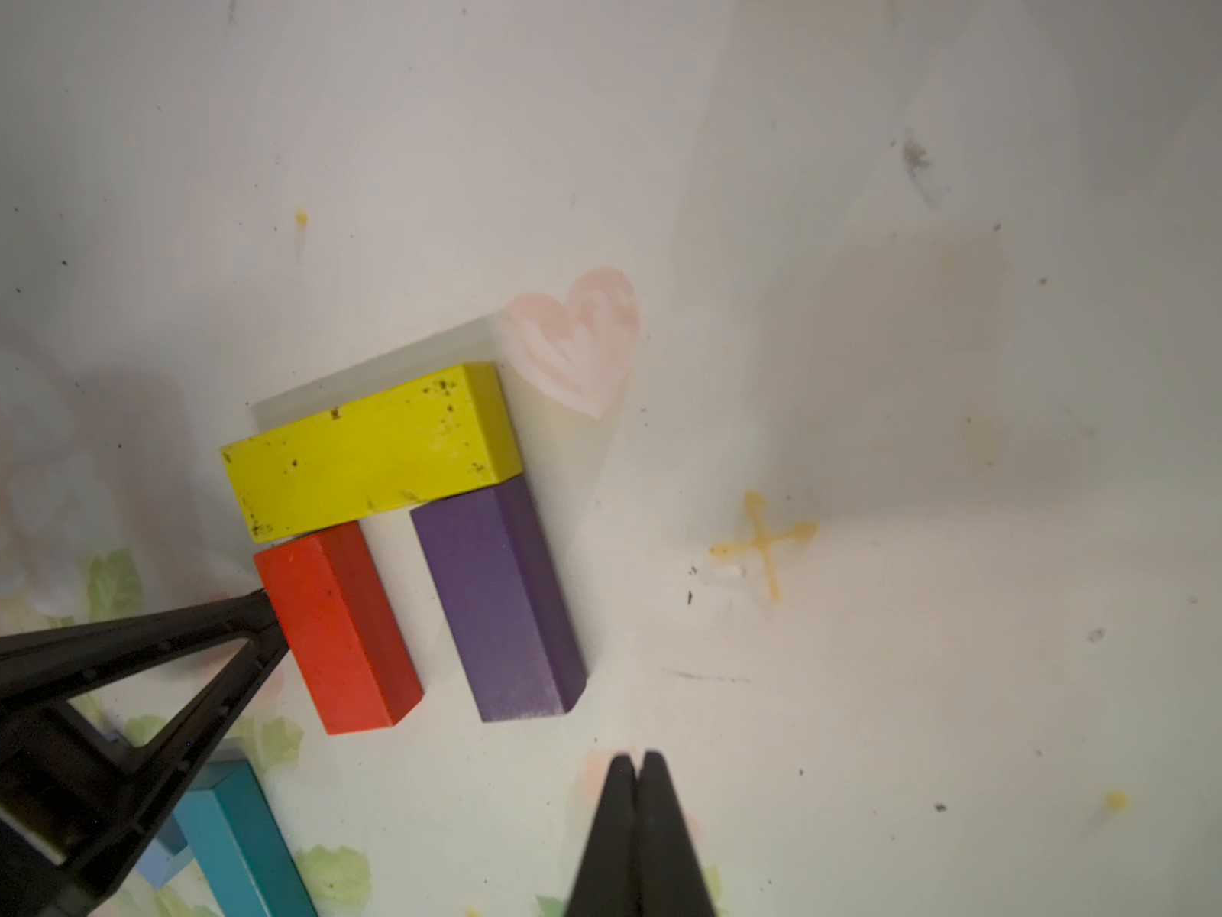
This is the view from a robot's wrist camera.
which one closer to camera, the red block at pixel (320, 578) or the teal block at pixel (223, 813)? The red block.
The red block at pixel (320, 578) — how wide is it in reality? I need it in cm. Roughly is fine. 3 centimeters.
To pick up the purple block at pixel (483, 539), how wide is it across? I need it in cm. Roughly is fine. 3 centimeters.
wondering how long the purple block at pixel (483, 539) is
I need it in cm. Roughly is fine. 6 centimeters.
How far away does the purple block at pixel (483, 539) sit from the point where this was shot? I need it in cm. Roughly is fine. 13 centimeters.
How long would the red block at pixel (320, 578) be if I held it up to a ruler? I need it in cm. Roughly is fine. 6 centimeters.
